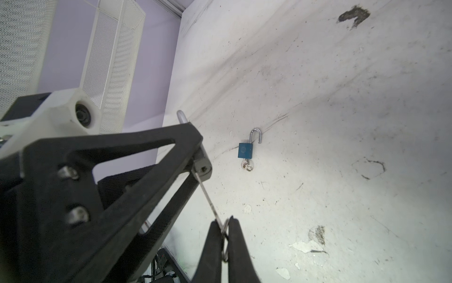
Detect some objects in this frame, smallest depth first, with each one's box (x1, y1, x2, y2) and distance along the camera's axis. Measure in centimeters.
1. blue padlock: [238, 128, 262, 159]; 26.5 cm
2. white mesh basket: [80, 0, 145, 133]; 35.8 cm

